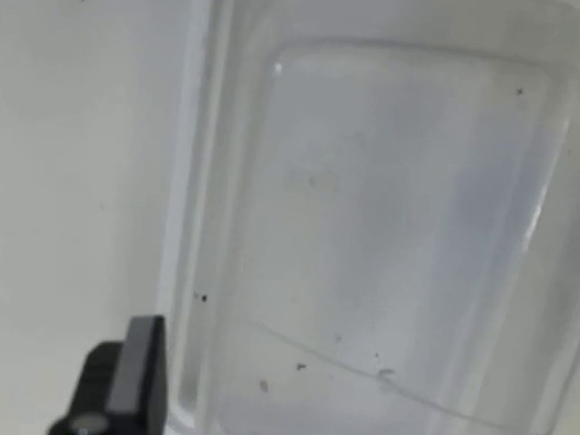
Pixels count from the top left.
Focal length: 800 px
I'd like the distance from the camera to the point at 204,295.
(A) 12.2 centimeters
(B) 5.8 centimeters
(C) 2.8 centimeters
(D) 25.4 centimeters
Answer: D
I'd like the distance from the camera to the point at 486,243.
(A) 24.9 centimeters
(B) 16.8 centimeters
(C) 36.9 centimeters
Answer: A
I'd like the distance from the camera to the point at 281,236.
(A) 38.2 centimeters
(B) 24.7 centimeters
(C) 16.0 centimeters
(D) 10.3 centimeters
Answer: B
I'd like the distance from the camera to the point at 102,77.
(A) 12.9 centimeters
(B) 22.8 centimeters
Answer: B
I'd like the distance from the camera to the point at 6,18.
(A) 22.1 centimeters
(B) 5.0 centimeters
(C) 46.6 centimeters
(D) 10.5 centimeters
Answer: A
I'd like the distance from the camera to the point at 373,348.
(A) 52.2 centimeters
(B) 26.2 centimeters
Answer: B
